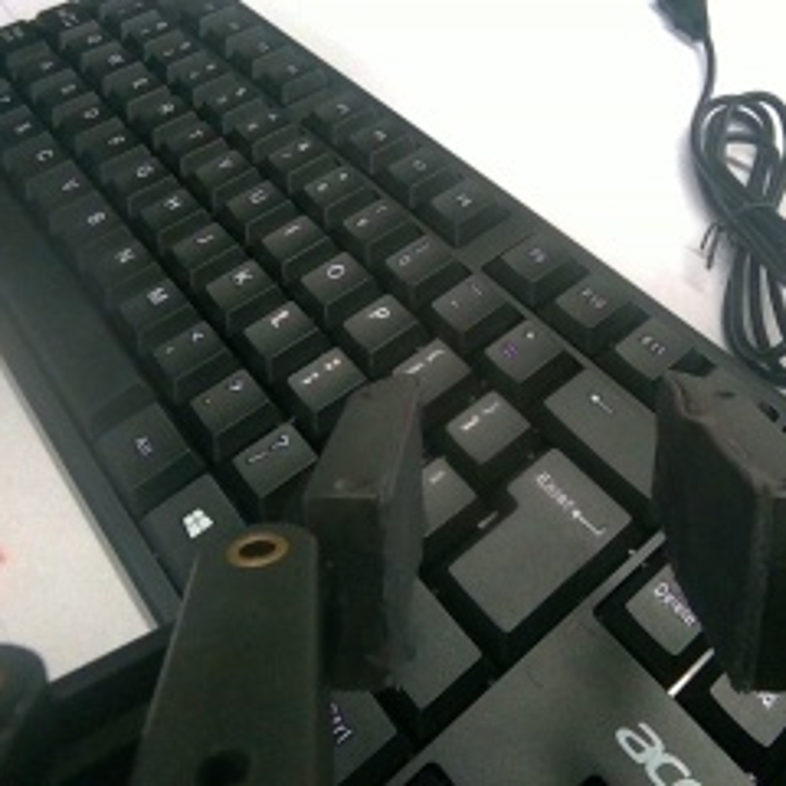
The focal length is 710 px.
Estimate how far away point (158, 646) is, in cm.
6.7
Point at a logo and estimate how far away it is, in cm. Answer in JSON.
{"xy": [640, 745], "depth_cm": 11.8}
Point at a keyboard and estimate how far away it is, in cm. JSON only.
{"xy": [230, 253], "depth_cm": 18.3}
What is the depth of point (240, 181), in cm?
19.8
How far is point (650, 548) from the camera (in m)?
0.14
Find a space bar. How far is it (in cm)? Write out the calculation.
Pixel: (90, 368)
Edge pixels: (10, 313), (71, 274)
Size in the image = sqrt((71 - 10)^2 + (313 - 274)^2) = 72 px
True size ≈ 1.7 cm
Depth = focal length * true size / size in the image = 710 * 1.7 / 72 = 16.8 cm
